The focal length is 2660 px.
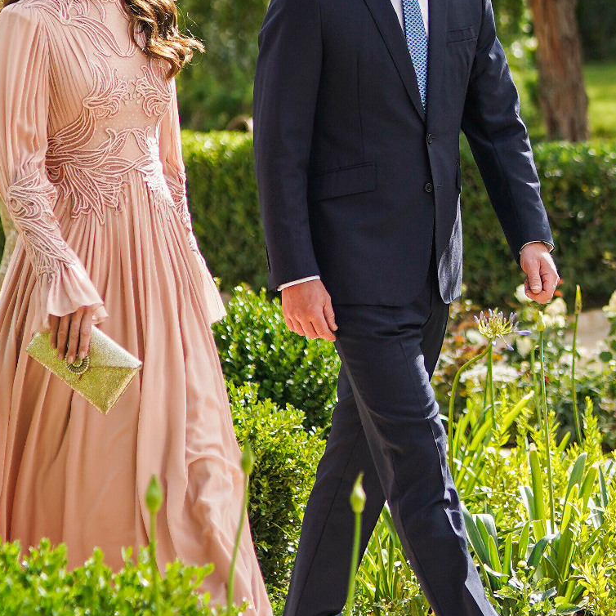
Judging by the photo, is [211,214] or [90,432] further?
[211,214]

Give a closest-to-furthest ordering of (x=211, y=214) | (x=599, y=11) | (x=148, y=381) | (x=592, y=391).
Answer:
(x=148, y=381), (x=592, y=391), (x=211, y=214), (x=599, y=11)

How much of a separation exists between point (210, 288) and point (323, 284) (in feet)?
1.32

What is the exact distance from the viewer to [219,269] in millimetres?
18644

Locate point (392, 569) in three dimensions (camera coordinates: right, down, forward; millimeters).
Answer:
(222, 689, 7015)

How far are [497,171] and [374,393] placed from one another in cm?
82

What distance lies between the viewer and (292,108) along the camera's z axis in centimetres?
588

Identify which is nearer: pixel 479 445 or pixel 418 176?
pixel 418 176

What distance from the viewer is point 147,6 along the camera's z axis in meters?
6.07

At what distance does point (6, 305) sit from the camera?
5840 millimetres

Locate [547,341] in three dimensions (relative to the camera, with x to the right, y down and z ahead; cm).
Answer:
(96, 14, 1070)

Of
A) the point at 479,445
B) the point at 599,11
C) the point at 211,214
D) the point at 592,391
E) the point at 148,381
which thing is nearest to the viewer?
the point at 148,381

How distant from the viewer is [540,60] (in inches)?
848

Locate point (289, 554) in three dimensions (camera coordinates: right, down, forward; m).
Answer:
(-0.05, 0.71, 7.66)

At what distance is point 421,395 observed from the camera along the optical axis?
573cm

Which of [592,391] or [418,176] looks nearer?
[418,176]

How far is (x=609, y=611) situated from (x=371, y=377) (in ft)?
3.28

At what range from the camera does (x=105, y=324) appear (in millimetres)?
5808

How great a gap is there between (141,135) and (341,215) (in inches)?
19.1

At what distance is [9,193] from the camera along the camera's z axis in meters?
5.53

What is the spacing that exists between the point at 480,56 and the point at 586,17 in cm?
5302

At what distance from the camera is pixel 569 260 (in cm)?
1648

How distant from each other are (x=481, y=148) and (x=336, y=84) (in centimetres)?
58
